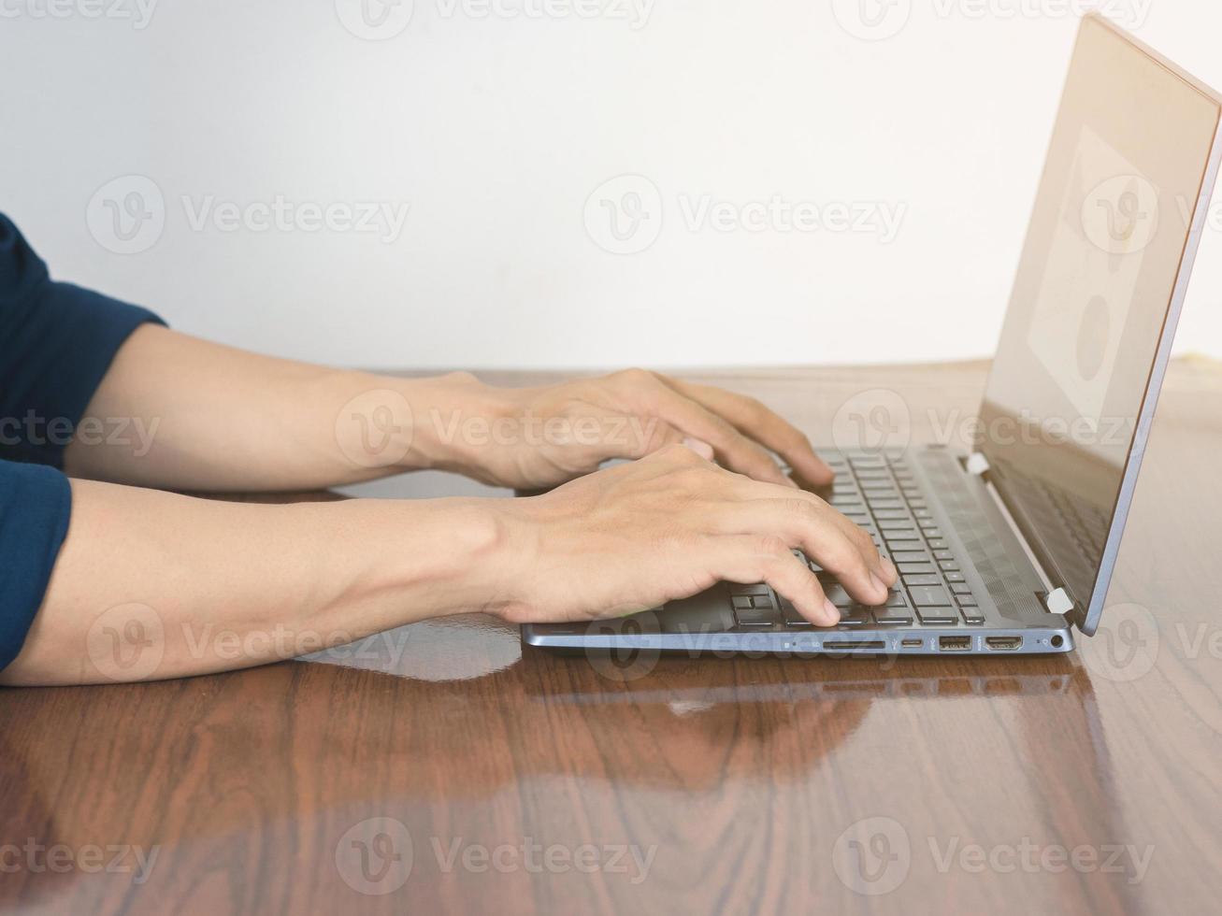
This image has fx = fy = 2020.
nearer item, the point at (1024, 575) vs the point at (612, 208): The point at (1024, 575)
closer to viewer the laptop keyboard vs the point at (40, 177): The laptop keyboard
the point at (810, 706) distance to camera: 79.5 centimetres
